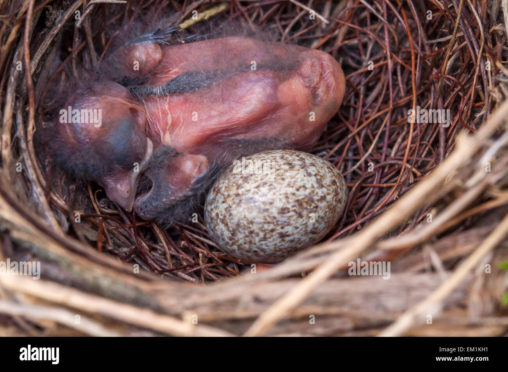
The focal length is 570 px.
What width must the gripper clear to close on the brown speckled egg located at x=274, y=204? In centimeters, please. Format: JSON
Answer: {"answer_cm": 1.5}
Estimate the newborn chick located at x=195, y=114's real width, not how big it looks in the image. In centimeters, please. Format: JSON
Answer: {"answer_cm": 2.3}
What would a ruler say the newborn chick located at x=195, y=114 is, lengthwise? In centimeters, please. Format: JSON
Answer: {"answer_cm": 4.5}
